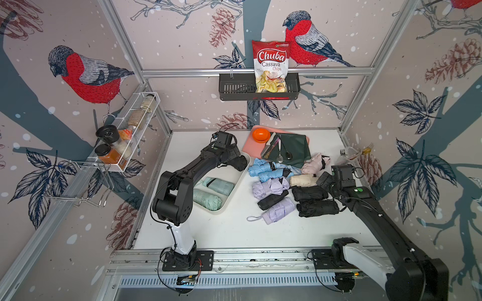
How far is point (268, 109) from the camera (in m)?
1.184
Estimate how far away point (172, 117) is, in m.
1.206
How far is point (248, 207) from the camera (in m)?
0.897
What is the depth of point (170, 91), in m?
1.068
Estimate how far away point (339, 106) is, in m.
1.179
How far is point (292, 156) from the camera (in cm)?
108.1
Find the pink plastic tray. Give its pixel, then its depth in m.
(255, 127), 1.238 m
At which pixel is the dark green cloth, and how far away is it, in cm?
(293, 149), 110.5 cm
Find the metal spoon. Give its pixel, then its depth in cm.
(279, 158), 107.8 cm
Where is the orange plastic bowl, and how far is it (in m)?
(260, 135), 1.145 m
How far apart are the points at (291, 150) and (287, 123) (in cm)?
23.3
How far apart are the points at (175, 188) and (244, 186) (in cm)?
48.0
